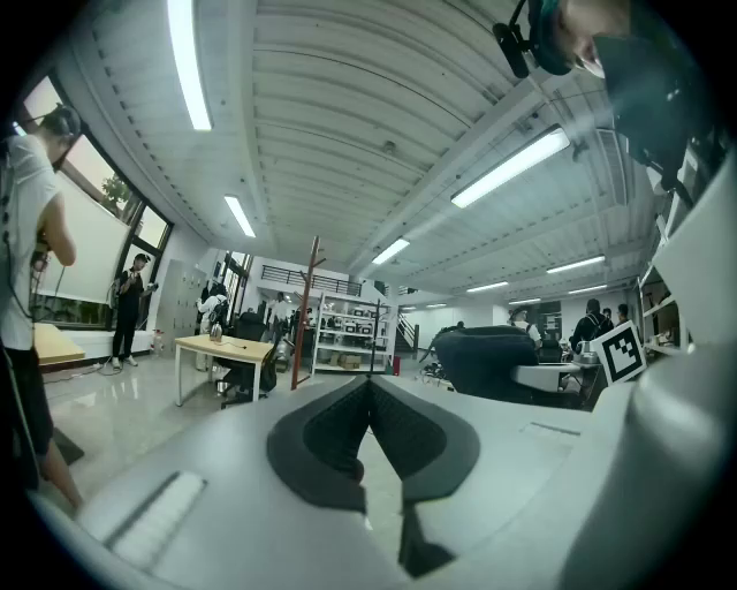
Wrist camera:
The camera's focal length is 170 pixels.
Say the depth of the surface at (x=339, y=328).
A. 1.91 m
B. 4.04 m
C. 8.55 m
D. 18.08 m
B.
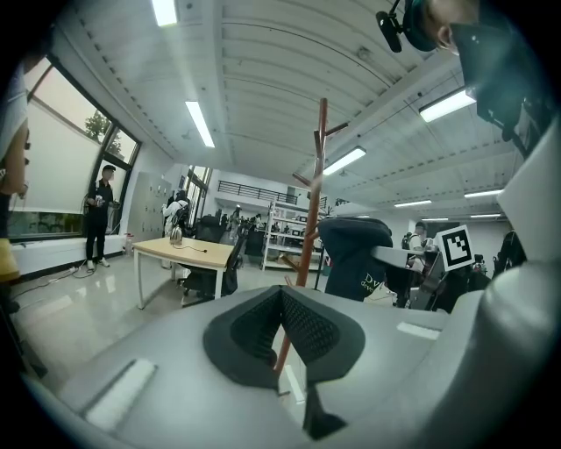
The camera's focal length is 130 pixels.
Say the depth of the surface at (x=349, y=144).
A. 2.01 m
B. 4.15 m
A.
